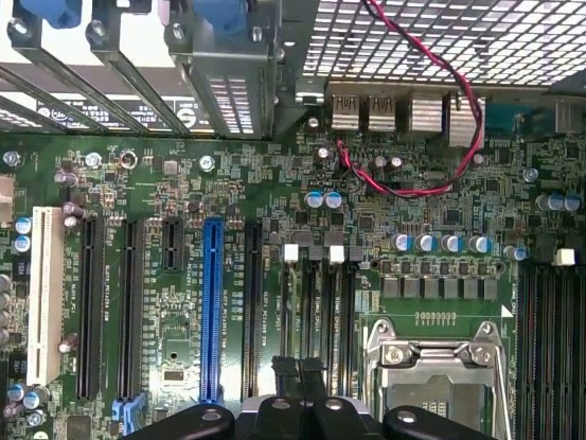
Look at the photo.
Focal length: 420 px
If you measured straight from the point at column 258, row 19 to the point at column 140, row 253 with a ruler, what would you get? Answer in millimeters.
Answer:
144 mm
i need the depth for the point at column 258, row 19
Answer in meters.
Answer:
0.107 m
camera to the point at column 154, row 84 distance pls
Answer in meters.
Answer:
0.136 m
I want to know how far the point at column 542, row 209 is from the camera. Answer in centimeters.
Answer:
22.7 cm
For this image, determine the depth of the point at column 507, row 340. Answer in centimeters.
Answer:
22.6 cm
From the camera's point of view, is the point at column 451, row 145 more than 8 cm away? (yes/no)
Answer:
yes
